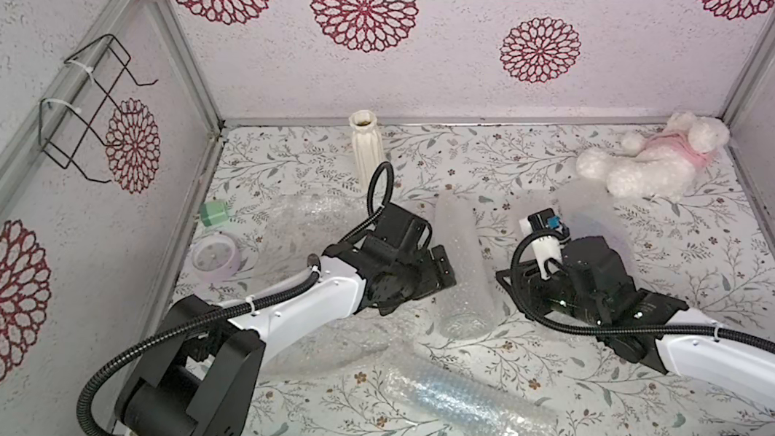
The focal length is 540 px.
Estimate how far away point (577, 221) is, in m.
1.034
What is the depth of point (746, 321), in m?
0.936
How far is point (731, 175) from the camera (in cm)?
114.3
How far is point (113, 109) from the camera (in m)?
0.841
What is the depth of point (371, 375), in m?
0.875
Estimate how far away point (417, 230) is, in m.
0.739
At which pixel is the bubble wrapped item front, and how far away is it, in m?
(517, 434), 0.779 m
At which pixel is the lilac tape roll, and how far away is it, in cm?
(217, 259), 98.4 cm
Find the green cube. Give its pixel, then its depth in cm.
(214, 213), 106.5 cm
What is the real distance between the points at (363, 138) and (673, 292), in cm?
62.4
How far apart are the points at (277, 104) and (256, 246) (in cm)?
37.0
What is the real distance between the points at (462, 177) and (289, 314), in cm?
65.7
